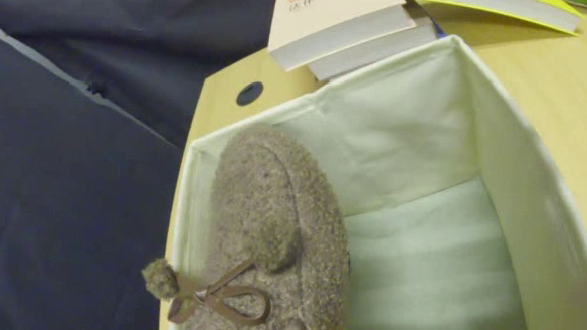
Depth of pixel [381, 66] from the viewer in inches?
6.7 inches

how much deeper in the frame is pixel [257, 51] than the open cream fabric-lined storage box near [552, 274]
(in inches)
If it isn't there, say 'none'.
23.0 inches

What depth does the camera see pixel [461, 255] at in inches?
9.2 inches

